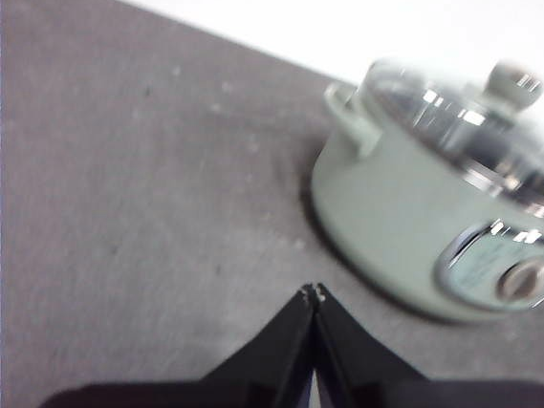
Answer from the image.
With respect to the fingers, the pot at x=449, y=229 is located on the right.
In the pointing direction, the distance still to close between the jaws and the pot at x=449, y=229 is 18 centimetres.
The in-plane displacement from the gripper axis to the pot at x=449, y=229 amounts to 10 centimetres right and 5 centimetres down.
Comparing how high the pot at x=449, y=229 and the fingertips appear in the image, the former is higher.
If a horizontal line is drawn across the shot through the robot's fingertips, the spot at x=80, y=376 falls below it.
